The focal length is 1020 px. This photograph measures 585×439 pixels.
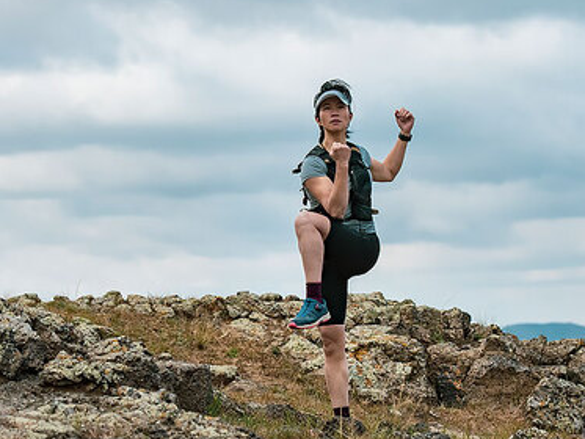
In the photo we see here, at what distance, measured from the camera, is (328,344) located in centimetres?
1132

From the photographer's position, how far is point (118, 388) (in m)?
12.3

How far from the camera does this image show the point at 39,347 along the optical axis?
12699mm

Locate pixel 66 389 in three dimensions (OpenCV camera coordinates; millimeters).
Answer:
(-2709, 2046, 12312)

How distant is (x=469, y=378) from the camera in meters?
15.8

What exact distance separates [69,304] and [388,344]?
6449 mm

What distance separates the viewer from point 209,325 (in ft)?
58.9

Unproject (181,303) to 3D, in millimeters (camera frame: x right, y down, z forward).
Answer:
(-2079, 1573, 19132)

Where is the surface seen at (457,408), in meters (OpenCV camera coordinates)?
(2.48, 2.85, 15.19)

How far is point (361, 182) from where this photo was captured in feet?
37.6

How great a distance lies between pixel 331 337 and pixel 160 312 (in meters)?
8.08

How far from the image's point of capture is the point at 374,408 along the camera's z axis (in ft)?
47.8

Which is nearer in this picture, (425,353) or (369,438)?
(369,438)

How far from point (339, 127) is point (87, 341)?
16.4 ft

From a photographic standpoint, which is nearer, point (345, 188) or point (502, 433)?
point (345, 188)

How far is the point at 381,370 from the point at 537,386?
236 centimetres

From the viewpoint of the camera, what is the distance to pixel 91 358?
13.0 meters

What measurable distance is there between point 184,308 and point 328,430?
7669 mm

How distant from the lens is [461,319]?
62.4ft

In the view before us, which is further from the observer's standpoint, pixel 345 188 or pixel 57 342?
pixel 57 342

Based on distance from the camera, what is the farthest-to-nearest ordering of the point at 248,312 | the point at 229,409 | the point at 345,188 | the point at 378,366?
the point at 248,312, the point at 378,366, the point at 229,409, the point at 345,188

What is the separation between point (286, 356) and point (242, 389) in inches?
78.0

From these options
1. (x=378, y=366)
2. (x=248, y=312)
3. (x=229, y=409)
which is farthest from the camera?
(x=248, y=312)
